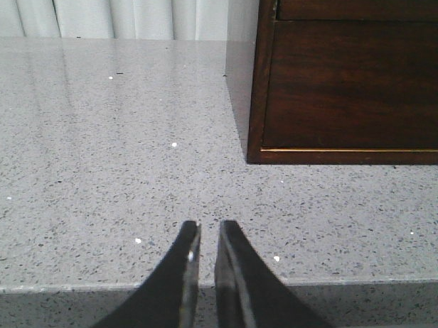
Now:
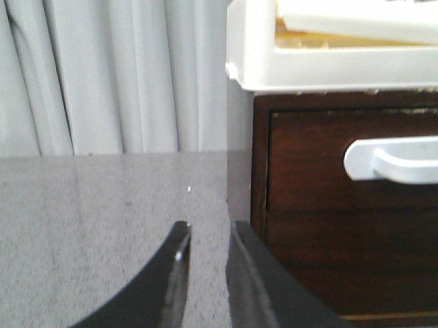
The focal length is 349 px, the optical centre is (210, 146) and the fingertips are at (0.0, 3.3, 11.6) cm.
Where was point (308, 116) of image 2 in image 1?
out of view
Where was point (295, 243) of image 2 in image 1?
[304, 61]
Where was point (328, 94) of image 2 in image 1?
out of view
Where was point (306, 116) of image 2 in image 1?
out of view
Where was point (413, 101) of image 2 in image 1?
out of view
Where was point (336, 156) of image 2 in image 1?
out of view
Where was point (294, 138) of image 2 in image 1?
out of view
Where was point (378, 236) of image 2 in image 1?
[399, 55]
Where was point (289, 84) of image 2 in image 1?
out of view
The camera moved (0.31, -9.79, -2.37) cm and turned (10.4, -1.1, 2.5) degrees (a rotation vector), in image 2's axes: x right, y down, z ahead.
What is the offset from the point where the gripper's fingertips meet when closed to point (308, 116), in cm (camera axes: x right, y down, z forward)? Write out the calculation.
Same point in image 1: out of view, so can't triangulate
Estimated depth ≈ 25.7 cm
Right of the camera = (x − centre x) × depth / focal length = (308 − 210) × 25.7 / 349 = 7.2 cm
Down from the camera = (y − centre y) × depth / focal length = (116 − 146) × 25.7 / 349 = -2.2 cm
Offset = (right, down, depth) − fingertips = (7.2, -2.2, 25.7) − (0.0, 3.3, 11.6) = (7.2, -5.5, 14.1) cm
Between the fingers? no
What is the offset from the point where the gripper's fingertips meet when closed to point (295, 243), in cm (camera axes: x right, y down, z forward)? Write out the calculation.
Same point in image 1: (304, 61)
Lens distortion: small
Corrected for the turn = (304, 61) rotated by (-10.4, 1.1, -2.5) degrees = (306, 122)
Parallax in y = 122 − 243 = -121 px
Pixels from centre = 122 − 146 = -24 px
Depth = (focal length × move down − pixels from centre × move ahead) / parallax = (349 × (-9.79) − (-24) × (-2.37)) / (-121) = (-3416.71 − 56.88) / (-121) = -3473.59 / (-121) = 28.7 cm
Right of the camera = (x − centre x) × depth / focal length = (295 − 210) × 28.7 / 349 = 7.0 cm
Down from the camera = (y − centre y) × depth / focal length = (243 − 146) × 28.7 / 349 = 8.0 cm
Offset = (right, down, depth) − fingertips = (7.0, 8.0, 28.7) − (0.0, 3.3, 11.6) = (7.0, 4.7, 17.1) cm
Between the fingers? no
